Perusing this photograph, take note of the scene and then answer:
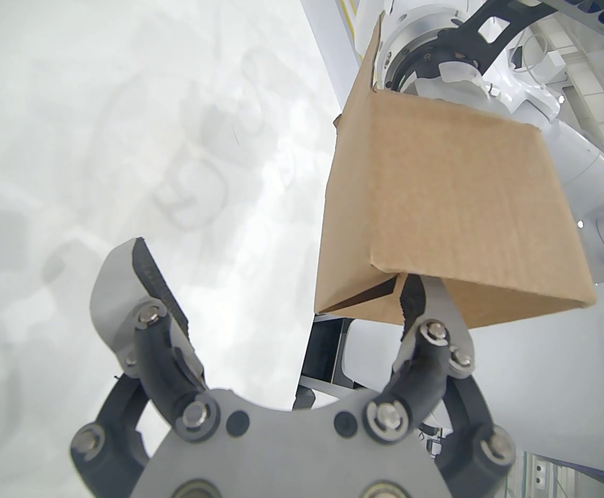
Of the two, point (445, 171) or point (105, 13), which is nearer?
point (445, 171)

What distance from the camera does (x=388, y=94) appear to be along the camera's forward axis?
9.7 centimetres

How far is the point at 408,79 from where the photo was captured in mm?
178

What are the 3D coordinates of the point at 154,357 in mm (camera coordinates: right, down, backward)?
(-40, 30, -67)

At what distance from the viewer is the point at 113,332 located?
0.232ft

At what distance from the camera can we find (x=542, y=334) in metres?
0.358

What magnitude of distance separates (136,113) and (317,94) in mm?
387

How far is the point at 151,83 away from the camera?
0.206 meters

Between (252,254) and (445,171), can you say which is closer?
(445,171)

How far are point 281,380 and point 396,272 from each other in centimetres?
34.8

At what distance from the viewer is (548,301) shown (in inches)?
3.02

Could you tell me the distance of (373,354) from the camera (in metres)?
0.542

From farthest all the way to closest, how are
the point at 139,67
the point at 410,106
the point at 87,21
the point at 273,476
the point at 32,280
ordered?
the point at 139,67
the point at 87,21
the point at 32,280
the point at 410,106
the point at 273,476

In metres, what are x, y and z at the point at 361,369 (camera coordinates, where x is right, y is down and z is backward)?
(0.130, 0.264, -0.557)

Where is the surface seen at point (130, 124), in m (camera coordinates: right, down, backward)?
(-0.137, -0.099, -0.191)

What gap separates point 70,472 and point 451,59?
372 millimetres

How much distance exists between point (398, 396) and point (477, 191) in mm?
68

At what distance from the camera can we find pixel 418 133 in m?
0.090

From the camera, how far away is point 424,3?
0.188 meters

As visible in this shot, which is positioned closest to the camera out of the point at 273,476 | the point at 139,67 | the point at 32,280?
the point at 273,476

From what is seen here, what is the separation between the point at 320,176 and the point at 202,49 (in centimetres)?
28.9

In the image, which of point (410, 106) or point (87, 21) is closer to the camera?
point (410, 106)

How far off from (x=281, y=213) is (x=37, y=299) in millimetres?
280
